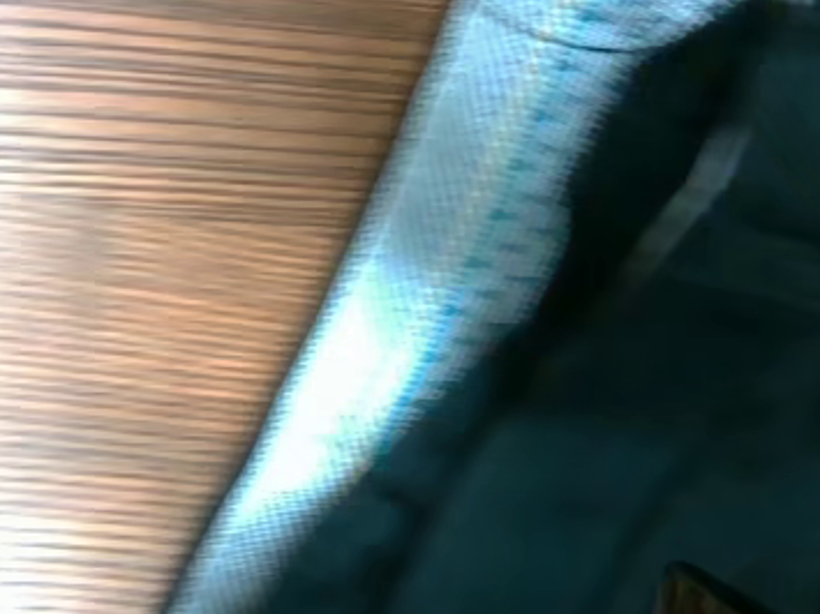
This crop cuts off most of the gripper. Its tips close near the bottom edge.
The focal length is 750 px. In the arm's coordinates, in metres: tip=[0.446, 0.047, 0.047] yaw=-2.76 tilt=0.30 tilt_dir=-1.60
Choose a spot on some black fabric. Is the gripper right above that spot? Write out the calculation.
Black fabric: at (781, 428)
Spot straight below the gripper: (278, 450)
Error right in the picture ≈ 0.113 m
Error up in the picture ≈ 0.000 m
Picture right, in the arm's axes = (cos(yaw), sin(yaw)) = (cos(-2.76), sin(-2.76)) = (-0.928, -0.372)
Picture up, in the arm's axes = (-sin(yaw), cos(yaw)) = (0.372, -0.928)
Move = error right * picture right + error up * picture up = 0.113 * (-0.928, -0.372) + 0.000 * (0.372, -0.928) = (-0.105, -0.042) m
New position = tip + move = (0.446, 0.047) + (-0.105, -0.042) = (0.341, 0.005) m
Distance to move = sqrt((-0.105)^2 + (-0.042)^2) = 0.113 m
Lined up (within 0.02 m)? 0.113 >= 0.02, so no
